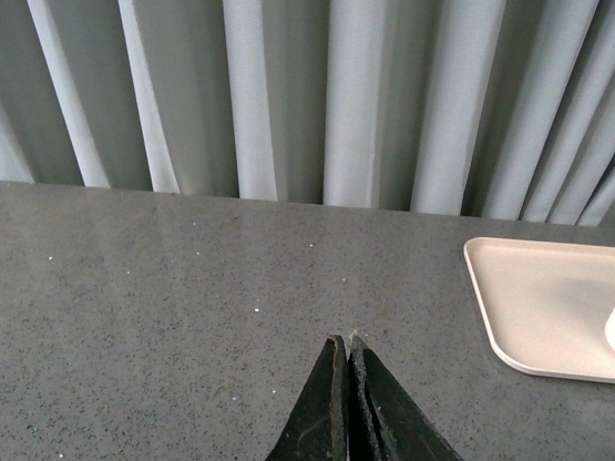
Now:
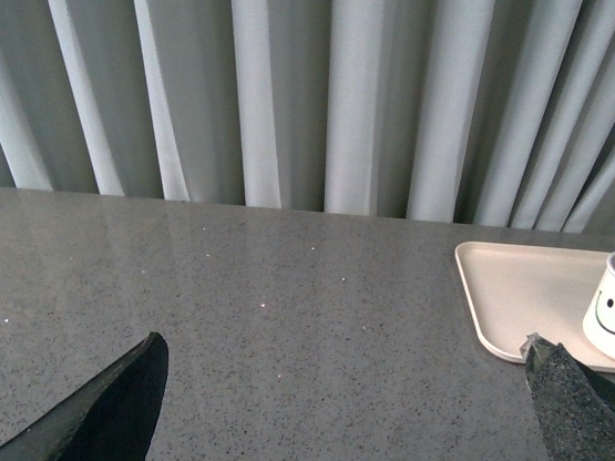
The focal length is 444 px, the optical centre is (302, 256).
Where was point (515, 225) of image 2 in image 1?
[527, 218]
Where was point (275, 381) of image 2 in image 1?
[269, 398]
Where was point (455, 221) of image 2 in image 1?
[463, 213]
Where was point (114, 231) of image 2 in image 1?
[99, 227]
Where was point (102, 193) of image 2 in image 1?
[87, 185]
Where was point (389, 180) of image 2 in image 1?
[392, 170]
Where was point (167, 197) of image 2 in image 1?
[156, 189]
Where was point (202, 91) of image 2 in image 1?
[190, 75]
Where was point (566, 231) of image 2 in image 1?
[582, 224]
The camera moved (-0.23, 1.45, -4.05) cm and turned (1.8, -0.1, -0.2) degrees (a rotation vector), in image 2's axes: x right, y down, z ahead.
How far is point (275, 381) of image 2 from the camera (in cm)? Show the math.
Same point in image 1: (269, 398)
Lens distortion: small
Corrected for the turn = (269, 398) rotated by (-1.8, 0.1, 0.2) degrees = (269, 413)
Parallax in y = 413 - 381 = 32 px
Pixels from centre = 413 - 256 = 157 px
Depth = (focal length × move down - pixels from centre × move ahead) / parallax = (444 × 1.45 - 157 × (-4.05)) / 32 = (643.8 - (-635.85)) / 32 = 1279.65 / 32 = 40.0 cm
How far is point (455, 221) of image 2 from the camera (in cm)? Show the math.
Same point in image 1: (463, 213)
Lens distortion: small
Corrected for the turn = (463, 213) rotated by (-1.8, 0.1, 0.2) degrees = (464, 228)
Parallax in x = 464 - 455 = 9 px, too small to triangulate
Depth ≈ 71.9 cm
